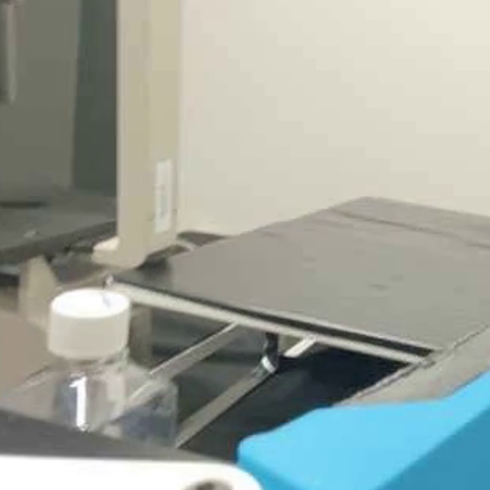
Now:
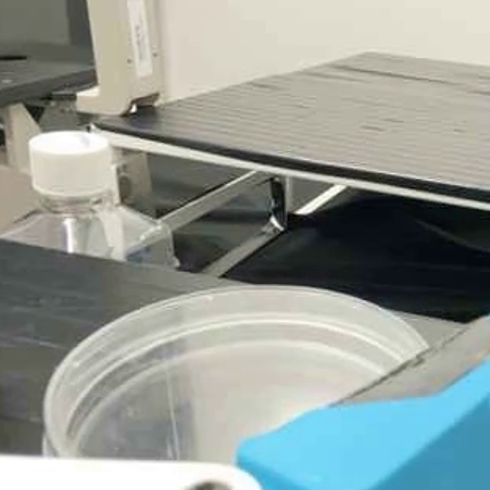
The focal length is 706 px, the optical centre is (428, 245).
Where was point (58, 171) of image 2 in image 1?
[77, 333]
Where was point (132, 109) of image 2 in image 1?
[147, 261]
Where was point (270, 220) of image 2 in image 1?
[262, 362]
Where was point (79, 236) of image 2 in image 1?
[88, 399]
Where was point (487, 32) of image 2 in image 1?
[478, 182]
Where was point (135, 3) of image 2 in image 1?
[164, 165]
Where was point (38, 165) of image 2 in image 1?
[58, 327]
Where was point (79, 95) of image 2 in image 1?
[97, 247]
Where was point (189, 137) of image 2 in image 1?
[202, 294]
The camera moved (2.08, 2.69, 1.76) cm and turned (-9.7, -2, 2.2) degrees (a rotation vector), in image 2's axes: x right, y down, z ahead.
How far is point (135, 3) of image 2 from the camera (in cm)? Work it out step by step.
Match in image 1: (164, 165)
Lens distortion: small
Corrected for the turn = (164, 165) rotated by (9.7, 2, -2.2) degrees = (178, 52)
Shift in y = 52 - 3 = 49 px
Pixels from centre = 52 - 245 = -193 px
Depth = (focal length * move down - pixels from centre * move ahead) / shift = (706 * 2.69 - (-193) * 1.76) / 49 = (1899.14 - (-339.68)) / 49 = 2238.82 / 49 = 45.7 cm
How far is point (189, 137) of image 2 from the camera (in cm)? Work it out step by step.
Match in image 1: (202, 294)
Lens distortion: small
Corrected for the turn = (202, 294) rotated by (9.7, 2, -2.2) degrees = (228, 182)
Shift in y = 182 - 137 = 45 px
Pixels from centre = 182 - 245 = -63 px
Depth = (focal length * move down - pixels from centre * move ahead) / shift = (706 * 2.69 - (-63) * 1.76) / 45 = (1899.14 - (-110.88)) / 45 = 2010.02 / 45 = 44.7 cm
